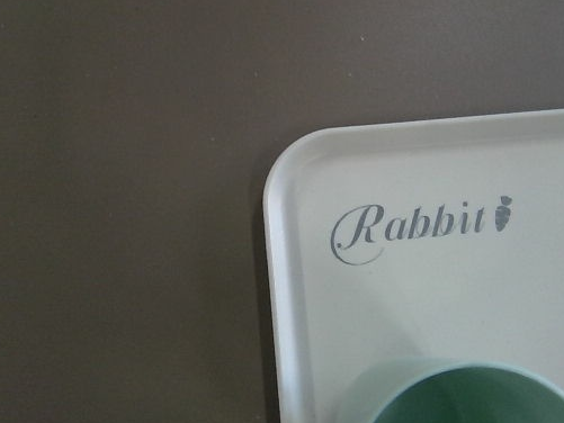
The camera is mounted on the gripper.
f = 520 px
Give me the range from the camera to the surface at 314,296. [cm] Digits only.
23.8
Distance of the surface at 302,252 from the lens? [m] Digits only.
0.241
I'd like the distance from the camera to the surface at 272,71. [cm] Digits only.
25.8
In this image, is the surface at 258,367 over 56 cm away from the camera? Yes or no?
No.
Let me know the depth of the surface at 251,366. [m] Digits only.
0.235
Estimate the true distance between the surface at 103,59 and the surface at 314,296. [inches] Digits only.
6.1
